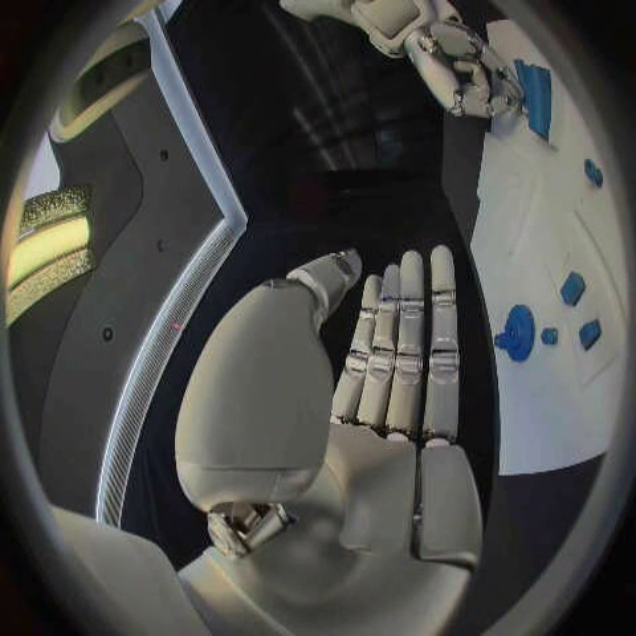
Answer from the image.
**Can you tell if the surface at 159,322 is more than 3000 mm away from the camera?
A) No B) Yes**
A

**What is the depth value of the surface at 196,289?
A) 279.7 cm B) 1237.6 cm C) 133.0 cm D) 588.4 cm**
C

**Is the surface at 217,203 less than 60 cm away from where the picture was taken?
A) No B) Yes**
A

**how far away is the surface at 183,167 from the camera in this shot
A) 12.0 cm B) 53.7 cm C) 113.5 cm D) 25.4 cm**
C

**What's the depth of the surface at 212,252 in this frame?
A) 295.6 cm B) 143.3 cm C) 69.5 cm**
B

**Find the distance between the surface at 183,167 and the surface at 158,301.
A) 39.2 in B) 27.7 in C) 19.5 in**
A

